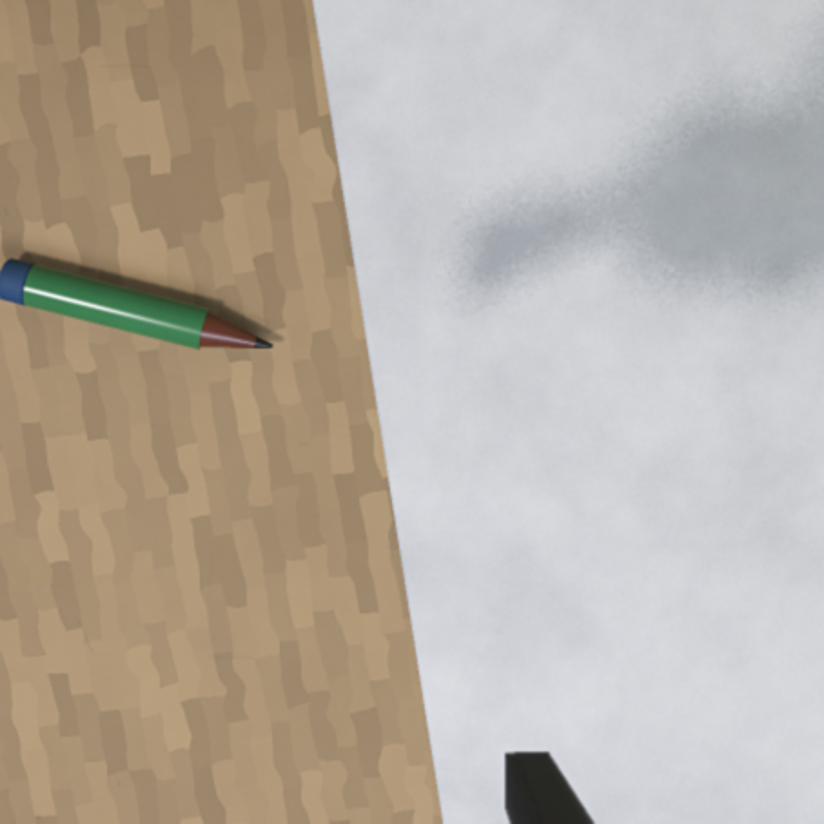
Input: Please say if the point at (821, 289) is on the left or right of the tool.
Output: right
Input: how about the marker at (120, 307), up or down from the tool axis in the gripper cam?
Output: up
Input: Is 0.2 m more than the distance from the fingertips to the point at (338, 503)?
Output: no
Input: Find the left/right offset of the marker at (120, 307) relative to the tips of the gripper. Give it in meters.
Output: 0.07 m left
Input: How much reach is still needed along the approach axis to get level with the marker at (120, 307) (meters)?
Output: 0.25 m
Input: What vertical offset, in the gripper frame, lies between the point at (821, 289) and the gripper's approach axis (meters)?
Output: 0.08 m up
